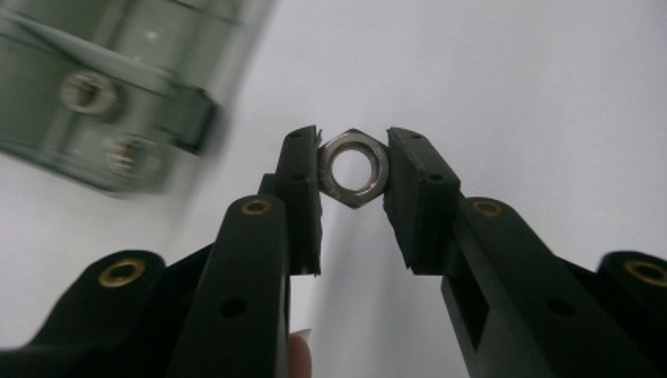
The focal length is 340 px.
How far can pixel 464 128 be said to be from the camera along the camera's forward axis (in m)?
0.17

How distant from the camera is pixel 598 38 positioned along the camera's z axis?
182 millimetres

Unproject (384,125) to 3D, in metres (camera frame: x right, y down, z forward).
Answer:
(0.026, -0.033, 0.174)

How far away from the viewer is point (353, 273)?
165 millimetres

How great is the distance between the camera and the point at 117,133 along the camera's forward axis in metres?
0.17

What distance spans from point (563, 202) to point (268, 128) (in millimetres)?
154

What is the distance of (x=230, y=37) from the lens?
0.18 m

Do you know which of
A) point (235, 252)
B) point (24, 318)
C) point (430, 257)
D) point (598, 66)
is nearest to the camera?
point (235, 252)

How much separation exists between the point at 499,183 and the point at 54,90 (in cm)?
22.1

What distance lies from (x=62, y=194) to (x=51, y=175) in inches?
0.45

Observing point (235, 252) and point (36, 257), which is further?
point (36, 257)

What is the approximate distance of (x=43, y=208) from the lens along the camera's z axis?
6.54 inches

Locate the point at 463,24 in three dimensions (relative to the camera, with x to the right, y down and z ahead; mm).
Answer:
(69, -88, 181)

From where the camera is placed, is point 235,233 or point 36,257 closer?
point 235,233

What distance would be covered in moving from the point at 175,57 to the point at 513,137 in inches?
7.04

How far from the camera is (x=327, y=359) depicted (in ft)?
0.53

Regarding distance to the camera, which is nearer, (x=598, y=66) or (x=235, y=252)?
(x=235, y=252)

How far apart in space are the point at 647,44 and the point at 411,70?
0.13 meters

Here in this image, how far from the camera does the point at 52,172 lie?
0.17 metres

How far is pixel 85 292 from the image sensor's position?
5.7 centimetres

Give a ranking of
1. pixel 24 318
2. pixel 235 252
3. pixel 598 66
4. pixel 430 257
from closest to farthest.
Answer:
pixel 235 252
pixel 430 257
pixel 24 318
pixel 598 66

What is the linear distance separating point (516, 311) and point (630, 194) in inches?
6.75

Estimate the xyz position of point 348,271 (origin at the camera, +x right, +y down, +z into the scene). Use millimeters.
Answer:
(7, 40, 166)
